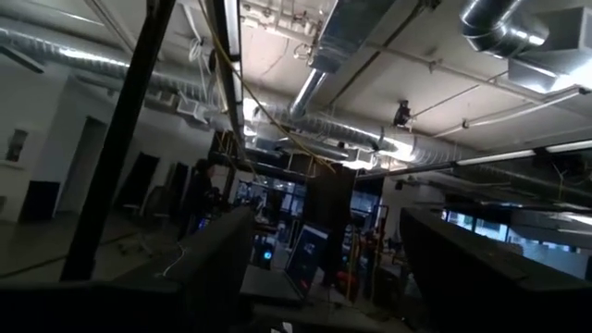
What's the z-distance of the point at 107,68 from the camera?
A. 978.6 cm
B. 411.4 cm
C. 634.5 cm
B
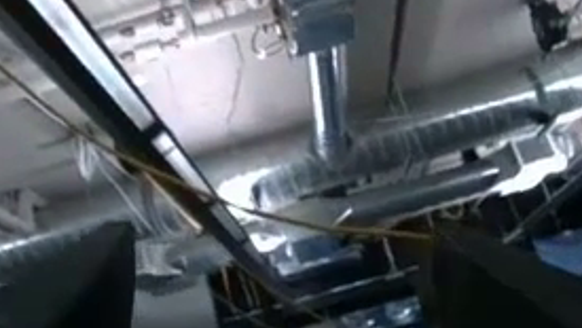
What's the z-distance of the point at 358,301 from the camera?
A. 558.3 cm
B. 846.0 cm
A
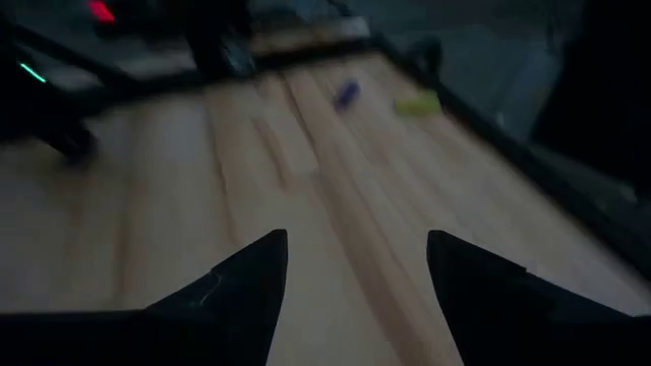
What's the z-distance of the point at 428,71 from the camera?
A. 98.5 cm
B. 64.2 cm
B
